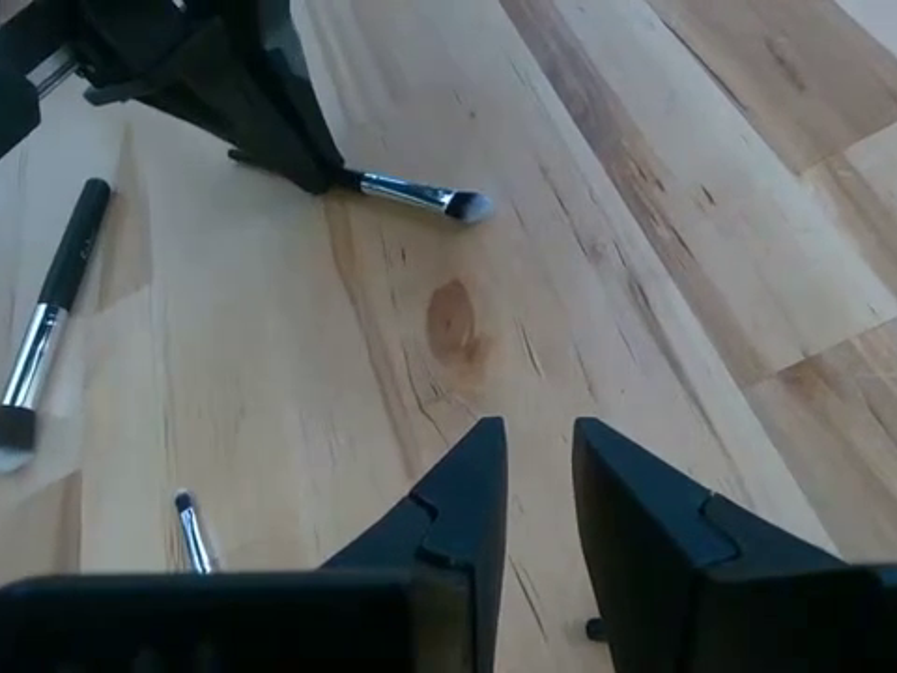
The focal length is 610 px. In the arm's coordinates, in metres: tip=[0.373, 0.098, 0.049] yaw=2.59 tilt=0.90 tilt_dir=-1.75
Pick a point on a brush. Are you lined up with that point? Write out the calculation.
Brush: pixel (2, 447)
Where the gripper would land if lowered vertically: (622, 498)
Gap right in the image ≈ -0.232 m
Gap up in the image ≈ 0.031 m
Image right, in the arm's axes = (cos(yaw), sin(yaw)) = (cos(2.59), sin(2.59)) = (-0.852, 0.524)
Image up, in the arm's axes = (-sin(yaw), cos(yaw)) = (-0.524, -0.852)
Move = gap right * image right + gap up * image up = -0.232 * (-0.852, 0.524) + 0.031 * (-0.524, -0.852) = (0.181, -0.148) m
Goal = tip + move = (0.373, 0.098) + (0.181, -0.148) = (0.554, -0.050) m
Distance to move = sqrt(0.181^2 + (-0.148)^2) = 0.234 m
Lined up (within 0.02 m)? 0.234 >= 0.02, so no
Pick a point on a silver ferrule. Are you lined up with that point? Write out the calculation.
Silver ferrule: pixel (43, 333)
Where the gripper would land if lowered vertically: (622, 498)
Gap right in the image ≈ -0.238 m
Gap up in the image ≈ 0.083 m
Image right, in the arm's axes = (cos(yaw), sin(yaw)) = (cos(2.59), sin(2.59)) = (-0.852, 0.524)
Image up, in the arm's axes = (-sin(yaw), cos(yaw)) = (-0.524, -0.852)
Move = gap right * image right + gap up * image up = -0.238 * (-0.852, 0.524) + 0.083 * (-0.524, -0.852) = (0.159, -0.195) m
Goal = tip + move = (0.373, 0.098) + (0.159, -0.195) = (0.532, -0.097) m
Distance to move = sqrt(0.159^2 + (-0.195)^2) = 0.252 m
Lined up (within 0.02 m)? 0.252 >= 0.02, so no
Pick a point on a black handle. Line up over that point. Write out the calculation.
Black handle: pixel (64, 277)
Where the gripper would land if lowered vertically: (622, 498)
Gap right in the image ≈ -0.234 m
Gap up in the image ≈ 0.110 m
Image right, in the arm's axes = (cos(yaw), sin(yaw)) = (cos(2.59), sin(2.59)) = (-0.852, 0.524)
Image up, in the arm's axes = (-sin(yaw), cos(yaw)) = (-0.524, -0.852)
Move = gap right * image right + gap up * image up = -0.234 * (-0.852, 0.524) + 0.110 * (-0.524, -0.852) = (0.142, -0.216) m
Goal = tip + move = (0.373, 0.098) + (0.142, -0.216) = (0.515, -0.118) m
Distance to move = sqrt(0.142^2 + (-0.216)^2) = 0.258 m
Lined up to begin with (within 0.02 m)? 0.258 >= 0.02, so no
